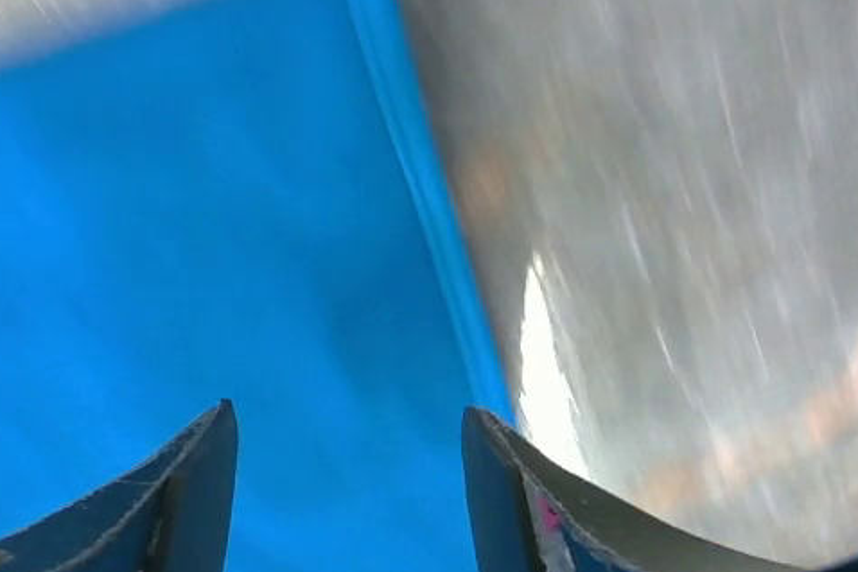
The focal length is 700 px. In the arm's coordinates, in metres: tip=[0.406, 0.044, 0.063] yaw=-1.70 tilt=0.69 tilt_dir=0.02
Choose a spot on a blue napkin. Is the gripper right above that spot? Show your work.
Blue napkin: pixel (187, 210)
Going straight down, the gripper lands at: (372, 368)
Offset right in the image ≈ -0.051 m
Offset up in the image ≈ 0.044 m
Image right, in the arm's axes = (cos(yaw), sin(yaw)) = (cos(-1.70), sin(-1.70)) = (-0.129, -0.992)
Image up, in the arm's axes = (-sin(yaw), cos(yaw)) = (0.992, -0.129)
Move = offset right * image right + offset up * image up = -0.051 * (-0.129, -0.992) + 0.044 * (0.992, -0.129) = (0.050, 0.045) m
Goal = tip + move = (0.406, 0.044) + (0.050, 0.045) = (0.456, 0.089) m
Length of the move = sqrt(0.050^2 + 0.045^2) = 0.067 m
Lined up (within 0.02 m)? 0.067 >= 0.02, so no
